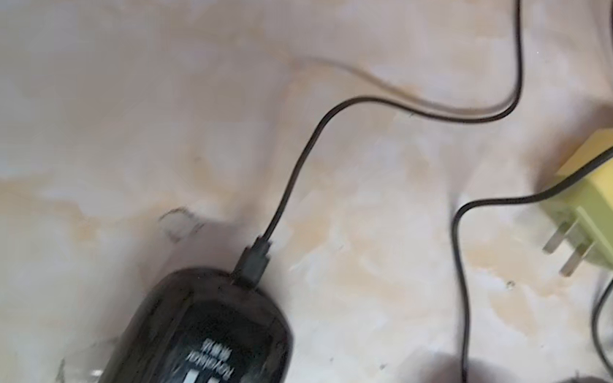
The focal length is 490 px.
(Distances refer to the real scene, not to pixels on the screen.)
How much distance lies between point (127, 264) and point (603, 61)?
225 mm

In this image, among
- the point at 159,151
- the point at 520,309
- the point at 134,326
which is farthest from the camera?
the point at 520,309

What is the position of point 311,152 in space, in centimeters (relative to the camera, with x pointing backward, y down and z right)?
(-19.8, -1.6, 0.3)

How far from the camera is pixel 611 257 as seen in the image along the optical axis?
195mm

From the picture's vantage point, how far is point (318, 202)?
200mm

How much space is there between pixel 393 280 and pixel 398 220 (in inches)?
0.93

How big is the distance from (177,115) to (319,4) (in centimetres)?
7.0

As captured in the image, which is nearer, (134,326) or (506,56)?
(134,326)

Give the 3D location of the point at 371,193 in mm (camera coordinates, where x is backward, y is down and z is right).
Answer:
(-203, 0, 28)

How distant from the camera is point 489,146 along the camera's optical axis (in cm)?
21.0

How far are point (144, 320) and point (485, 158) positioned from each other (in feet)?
0.482

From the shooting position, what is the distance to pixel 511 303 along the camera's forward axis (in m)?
0.216

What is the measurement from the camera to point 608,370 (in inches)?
8.84

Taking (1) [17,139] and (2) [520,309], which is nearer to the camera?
(1) [17,139]

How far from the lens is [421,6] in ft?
0.660

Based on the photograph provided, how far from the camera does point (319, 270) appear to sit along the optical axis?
201mm

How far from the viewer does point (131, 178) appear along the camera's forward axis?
0.189m

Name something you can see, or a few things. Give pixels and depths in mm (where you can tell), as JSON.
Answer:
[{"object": "thin black cable", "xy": [517, 28]}, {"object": "glossy black electric shaver", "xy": [200, 369], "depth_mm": 164}, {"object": "yellow plug adapter", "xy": [609, 199], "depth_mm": 191}]
